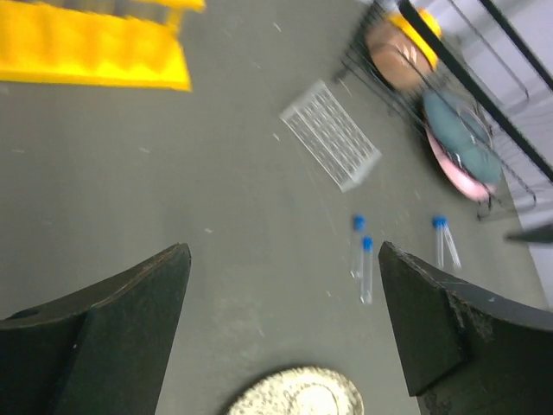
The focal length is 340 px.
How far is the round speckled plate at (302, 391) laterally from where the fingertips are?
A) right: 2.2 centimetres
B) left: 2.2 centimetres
A
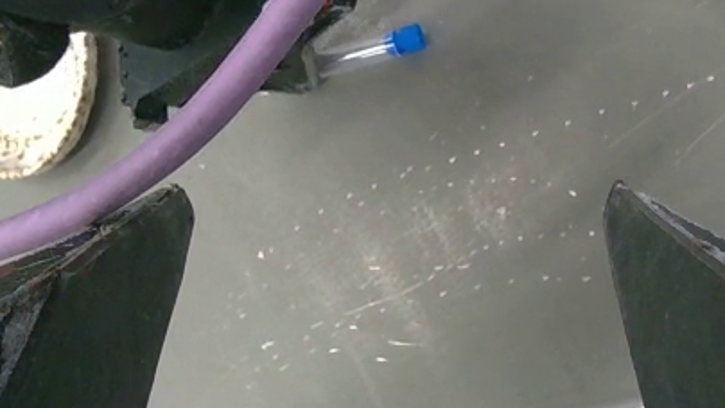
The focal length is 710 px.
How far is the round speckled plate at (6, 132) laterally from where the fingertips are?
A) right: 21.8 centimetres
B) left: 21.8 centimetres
B
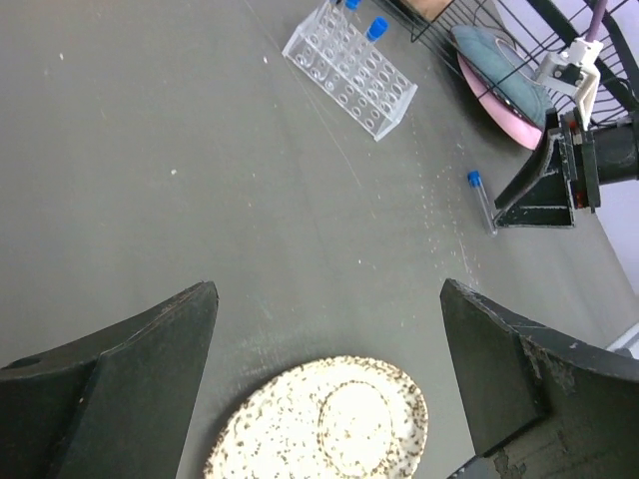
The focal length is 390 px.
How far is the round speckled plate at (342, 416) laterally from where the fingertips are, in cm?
right: 1.2 centimetres
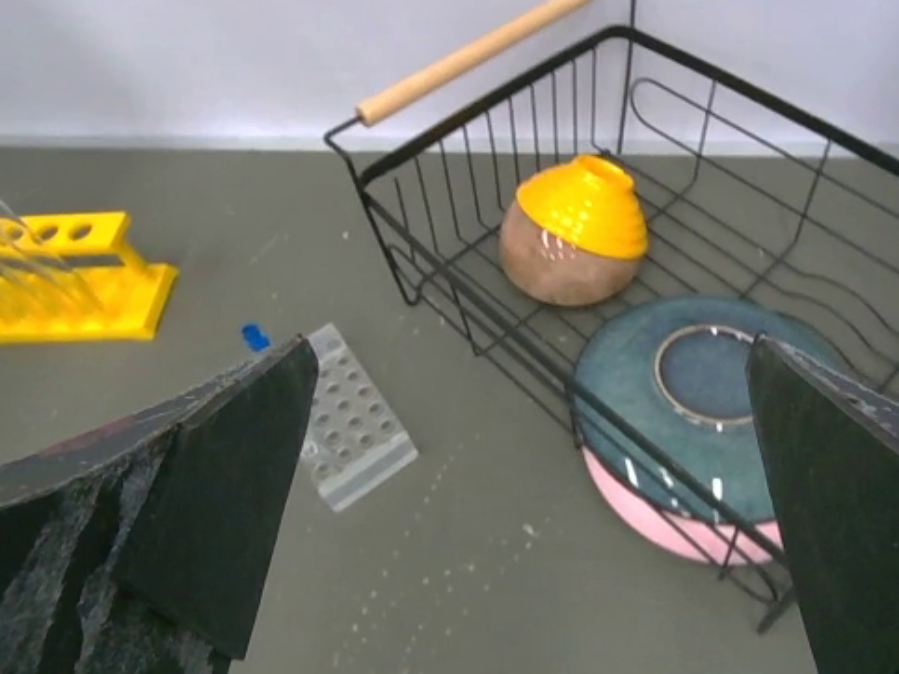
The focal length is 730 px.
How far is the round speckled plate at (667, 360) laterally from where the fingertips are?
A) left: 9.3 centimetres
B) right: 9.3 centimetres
B
